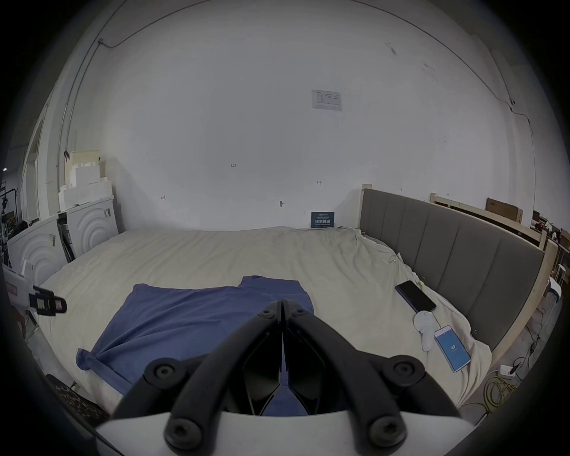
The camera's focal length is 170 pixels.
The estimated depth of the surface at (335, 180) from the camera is 1168 millimeters.
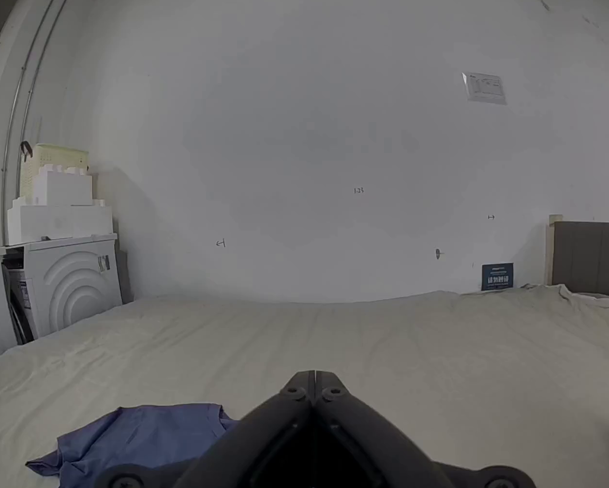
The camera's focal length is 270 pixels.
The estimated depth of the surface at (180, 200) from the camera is 1278 millimeters.
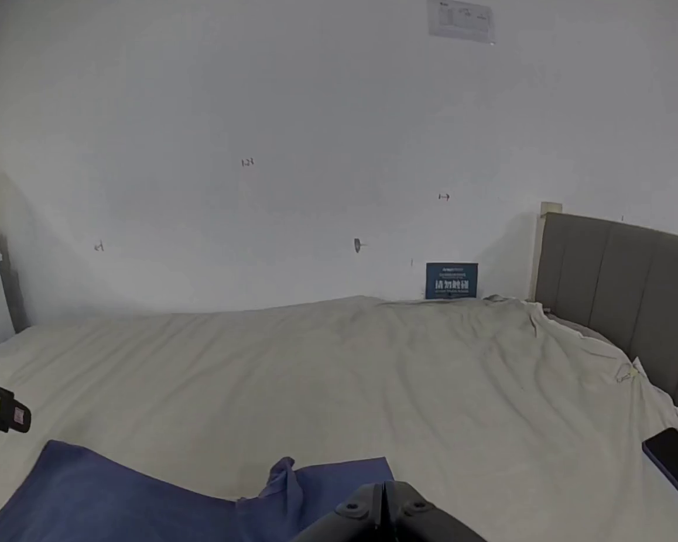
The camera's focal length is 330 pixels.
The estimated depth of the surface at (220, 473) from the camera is 355 millimeters.
